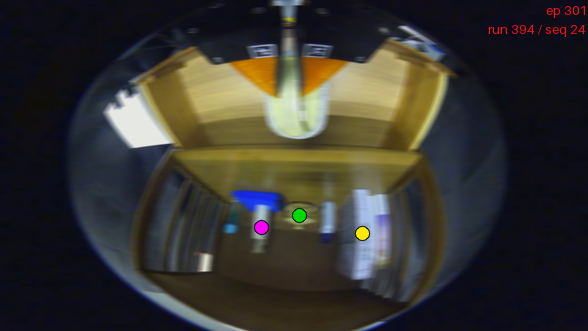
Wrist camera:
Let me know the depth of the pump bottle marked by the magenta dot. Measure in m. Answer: 0.396m
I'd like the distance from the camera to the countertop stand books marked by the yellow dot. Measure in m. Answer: 0.248m
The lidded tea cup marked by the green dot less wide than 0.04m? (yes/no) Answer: No
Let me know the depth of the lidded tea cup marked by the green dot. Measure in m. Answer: 0.378m
